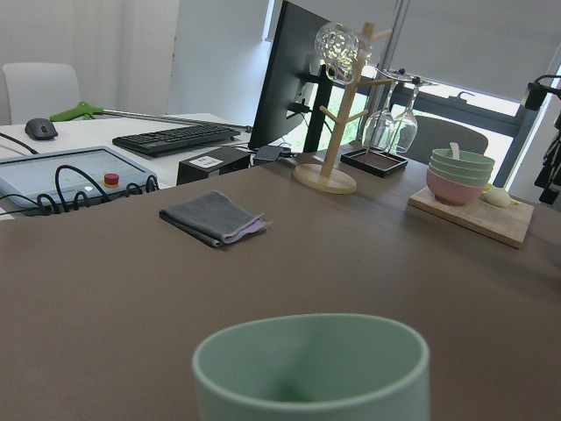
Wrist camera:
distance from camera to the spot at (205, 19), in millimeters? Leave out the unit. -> 2235
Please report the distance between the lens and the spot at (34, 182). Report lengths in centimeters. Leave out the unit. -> 77.5
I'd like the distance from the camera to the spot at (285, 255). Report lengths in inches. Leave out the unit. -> 23.1
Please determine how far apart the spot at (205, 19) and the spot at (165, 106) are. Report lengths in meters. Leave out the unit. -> 0.523
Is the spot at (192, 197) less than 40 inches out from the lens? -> Yes
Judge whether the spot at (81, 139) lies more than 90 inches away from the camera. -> No
